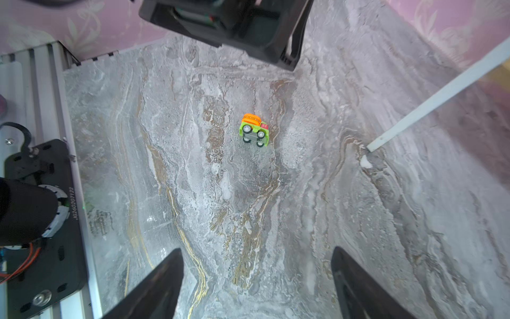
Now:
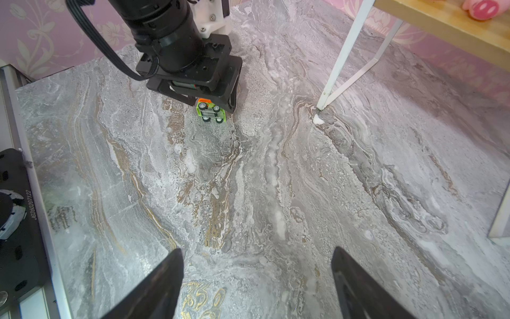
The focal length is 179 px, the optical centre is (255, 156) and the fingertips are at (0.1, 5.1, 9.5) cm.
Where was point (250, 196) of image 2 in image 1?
[283, 238]
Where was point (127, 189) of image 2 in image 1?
[162, 205]
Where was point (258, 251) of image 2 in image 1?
[284, 301]
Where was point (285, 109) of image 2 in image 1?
[331, 142]
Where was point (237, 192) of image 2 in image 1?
[270, 231]
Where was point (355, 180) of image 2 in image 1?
[396, 243]
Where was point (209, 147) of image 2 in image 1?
[247, 173]
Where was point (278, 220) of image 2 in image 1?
[309, 272]
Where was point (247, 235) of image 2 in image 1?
[276, 281]
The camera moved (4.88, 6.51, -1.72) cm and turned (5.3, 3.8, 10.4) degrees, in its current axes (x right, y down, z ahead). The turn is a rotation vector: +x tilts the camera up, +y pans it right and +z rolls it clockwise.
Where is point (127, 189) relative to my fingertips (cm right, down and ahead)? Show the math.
Match in image 1: (162, 205)
Lens distortion: small
Corrected for the turn = (162, 205) rotated by (-5.3, -3.8, -10.4) degrees = (156, 244)
Disparity in y = 244 − 189 = 55 px
Pixels from centre = 244 − 156 = 88 px
Depth = (focal length × move down − pixels from centre × move ahead) / disparity = (179 × 6.51 − 88 × (-1.72)) / 55 = (1165.29 − (-151.36)) / 55 = 1316.65 / 55 = 23.9 cm
Right of the camera ≈ -17.1 cm
Down from the camera ≈ 4.2 cm
Offset = (right, down, depth) − fingertips = (-17.1, 4.2, 23.9) − (0.1, 5.1, 9.5) = (-17.2, -0.9, 14.4) cm
Between the fingers? no
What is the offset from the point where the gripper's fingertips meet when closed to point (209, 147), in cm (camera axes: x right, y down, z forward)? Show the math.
Match in image 1: (247, 173)
Lens distortion: small
Corrected for the turn = (247, 173) rotated by (-5.3, -3.8, -10.4) degrees = (240, 192)
Disparity in y = 192 − 147 = 45 px
Pixels from centre = 192 − 156 = 36 px
Depth = (focal length × move down − pixels from centre × move ahead) / disparity = (179 × 6.51 − 36 × (-1.72)) / 45 = (1165.29 − (-61.92)) / 45 = 1227.21 / 45 = 27.3 cm
Right of the camera = (x − centre x) × depth / focal length = (209 − 255) × 27.3 / 179 = -7.0 cm
Down from the camera = (y − centre y) × depth / focal length = (147 − 156) × 27.3 / 179 = -1.4 cm
Offset = (right, down, depth) − fingertips = (-7.0, -1.4, 27.3) − (0.1, 5.1, 9.5) = (-7.1, -6.5, 17.8) cm
Between the fingers? no
